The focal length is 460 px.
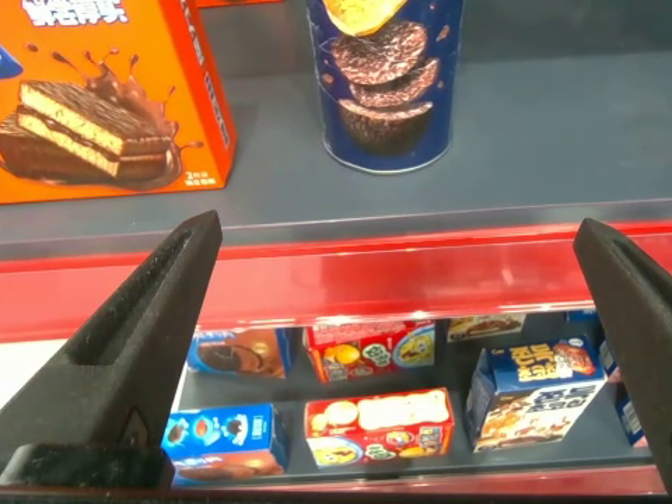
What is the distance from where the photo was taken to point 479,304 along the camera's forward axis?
0.21 meters

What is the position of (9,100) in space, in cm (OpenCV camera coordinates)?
(-13.7, -6.4, 19.8)

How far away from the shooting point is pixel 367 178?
0.23 metres

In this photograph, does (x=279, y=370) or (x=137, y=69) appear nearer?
(x=137, y=69)

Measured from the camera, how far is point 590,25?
0.995 feet

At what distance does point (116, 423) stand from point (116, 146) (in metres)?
0.17

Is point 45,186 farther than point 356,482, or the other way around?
point 356,482

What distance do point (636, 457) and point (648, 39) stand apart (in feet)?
1.40

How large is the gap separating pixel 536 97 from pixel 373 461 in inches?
15.73

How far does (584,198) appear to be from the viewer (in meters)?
0.21

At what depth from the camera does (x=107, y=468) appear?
0.07 meters

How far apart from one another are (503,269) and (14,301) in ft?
0.75

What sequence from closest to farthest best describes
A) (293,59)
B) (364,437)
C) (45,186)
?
(45,186)
(293,59)
(364,437)

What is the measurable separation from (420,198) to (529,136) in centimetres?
7.5

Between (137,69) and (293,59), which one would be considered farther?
(293,59)

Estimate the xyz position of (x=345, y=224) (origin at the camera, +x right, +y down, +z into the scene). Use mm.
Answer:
(4, -13, 211)

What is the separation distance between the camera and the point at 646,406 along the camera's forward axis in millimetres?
89

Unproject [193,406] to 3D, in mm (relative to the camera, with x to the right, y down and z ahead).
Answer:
(-170, 186, 554)

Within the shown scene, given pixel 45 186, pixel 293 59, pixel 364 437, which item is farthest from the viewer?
pixel 364 437

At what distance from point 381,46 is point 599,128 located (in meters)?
0.14

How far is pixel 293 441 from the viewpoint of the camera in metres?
0.51

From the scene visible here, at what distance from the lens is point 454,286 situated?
0.689ft

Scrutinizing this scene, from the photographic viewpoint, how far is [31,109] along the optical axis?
20.1cm
